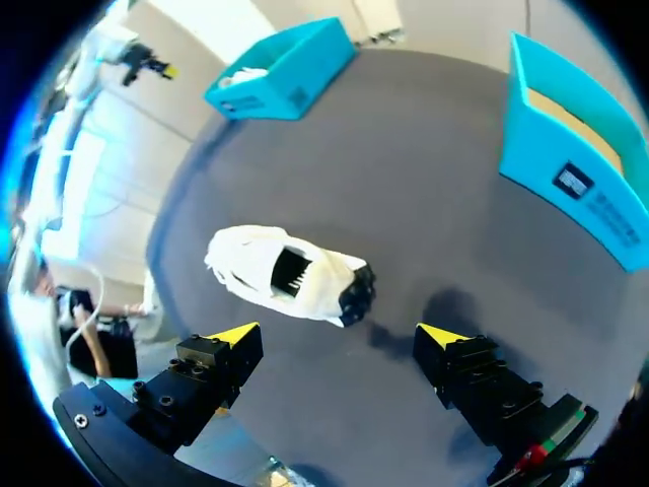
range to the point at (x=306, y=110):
407 mm
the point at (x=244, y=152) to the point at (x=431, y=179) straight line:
434 mm
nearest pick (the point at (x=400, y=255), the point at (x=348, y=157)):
the point at (x=400, y=255)
